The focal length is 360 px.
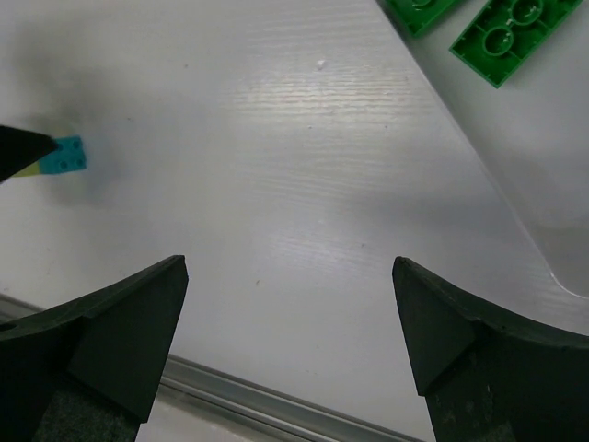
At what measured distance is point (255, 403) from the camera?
0.350m

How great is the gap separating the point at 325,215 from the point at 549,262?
14.1cm

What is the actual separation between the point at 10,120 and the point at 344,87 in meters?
0.361

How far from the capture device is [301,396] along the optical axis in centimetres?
32.1

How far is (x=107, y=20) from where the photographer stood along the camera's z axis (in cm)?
28.8

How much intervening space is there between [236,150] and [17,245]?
35.1 cm

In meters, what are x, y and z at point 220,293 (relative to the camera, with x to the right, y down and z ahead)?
(-0.074, 0.067, 0.323)

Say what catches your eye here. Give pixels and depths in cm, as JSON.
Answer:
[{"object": "tray", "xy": [538, 138], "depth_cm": 19.4}]

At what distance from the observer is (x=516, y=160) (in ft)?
0.661

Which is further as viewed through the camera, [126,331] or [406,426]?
[406,426]

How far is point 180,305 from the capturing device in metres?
0.142

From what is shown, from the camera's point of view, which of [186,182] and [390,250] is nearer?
[390,250]

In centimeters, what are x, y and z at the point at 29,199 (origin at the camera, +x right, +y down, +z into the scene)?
(-30.5, -2.1, 39.9)

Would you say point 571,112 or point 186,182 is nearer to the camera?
point 571,112

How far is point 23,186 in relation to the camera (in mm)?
397

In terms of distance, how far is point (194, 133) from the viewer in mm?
285

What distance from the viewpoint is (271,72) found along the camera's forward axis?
0.805 ft

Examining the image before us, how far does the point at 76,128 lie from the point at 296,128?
227 millimetres
